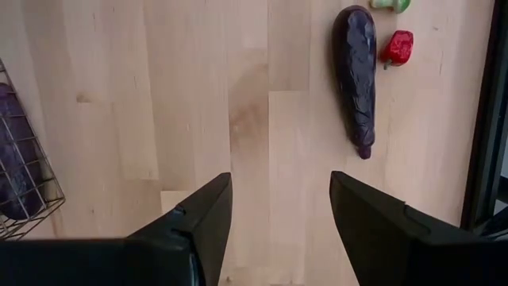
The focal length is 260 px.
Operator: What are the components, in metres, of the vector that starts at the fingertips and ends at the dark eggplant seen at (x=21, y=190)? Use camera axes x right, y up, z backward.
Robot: [-0.289, -0.038, -0.198]
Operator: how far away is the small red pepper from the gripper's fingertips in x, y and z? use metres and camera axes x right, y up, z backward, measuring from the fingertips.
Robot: [0.138, 0.110, -0.155]
